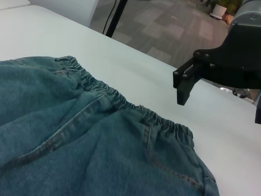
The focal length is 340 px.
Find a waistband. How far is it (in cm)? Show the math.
Location: (109, 92)
Opposite edges: (55, 58), (193, 143)
Size in pixels = sqrt((193 - 55)^2 + (143 - 58)^2) = 162 px
Actual size ≈ 22.3 cm
Distance from the camera = focal length * actual size / size in pixels = 340 * 22.3 / 162 = 46.8 cm
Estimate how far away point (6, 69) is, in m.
0.40
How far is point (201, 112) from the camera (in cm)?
59.9
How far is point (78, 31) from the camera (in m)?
0.78
